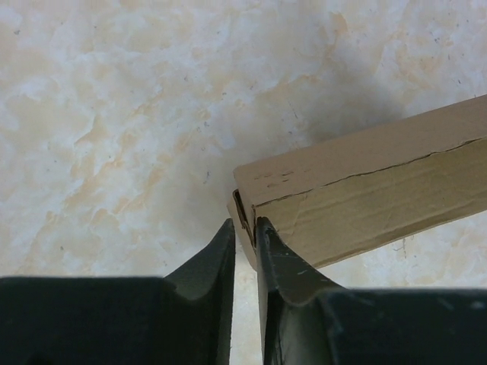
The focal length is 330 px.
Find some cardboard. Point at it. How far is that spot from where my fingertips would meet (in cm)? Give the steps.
Where the fingertips would meet: at (247, 225), depth ≈ 14.9 cm
Cardboard: at (350, 193), depth ≈ 17.3 cm
Ahead = object depth - fingertip depth = 17.3 - 14.9 = 2.4 cm
Right of the fingertips ≈ 5.4 cm
Down from the fingertips ≈ -1.4 cm
Total distance = √(ahead² + right² + down²) = √(2.4² + 5.4² + (-1.4)²) = 6.1 cm
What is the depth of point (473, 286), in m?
0.280
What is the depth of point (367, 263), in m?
0.270
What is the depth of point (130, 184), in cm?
25.0
